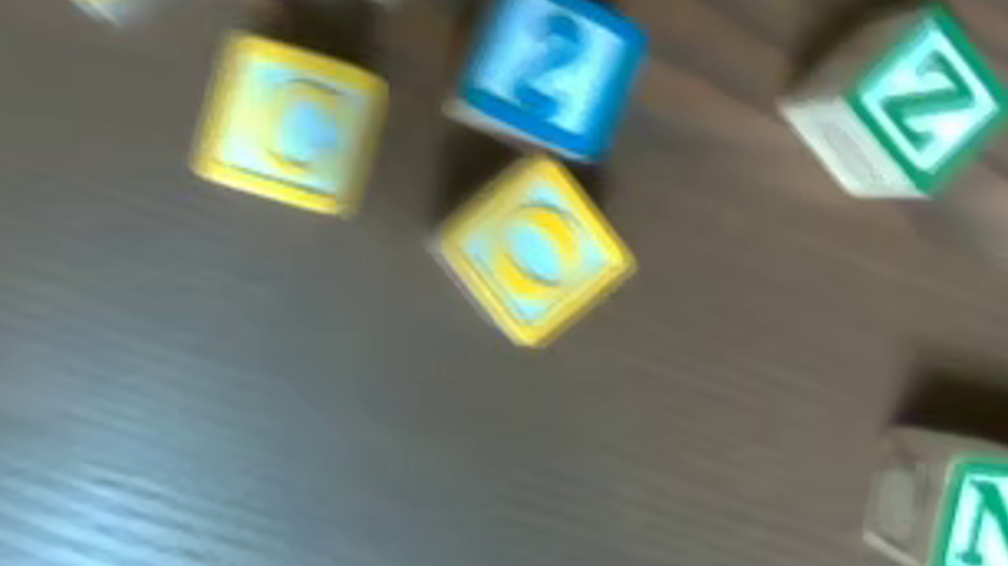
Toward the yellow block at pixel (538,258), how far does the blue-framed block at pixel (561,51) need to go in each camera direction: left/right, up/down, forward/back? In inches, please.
0.2 inches to the left / 1.7 inches down / 0.2 inches forward

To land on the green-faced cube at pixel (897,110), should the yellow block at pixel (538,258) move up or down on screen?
up

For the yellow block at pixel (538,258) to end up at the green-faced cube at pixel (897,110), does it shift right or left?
right

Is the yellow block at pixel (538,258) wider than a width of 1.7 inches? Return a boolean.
false

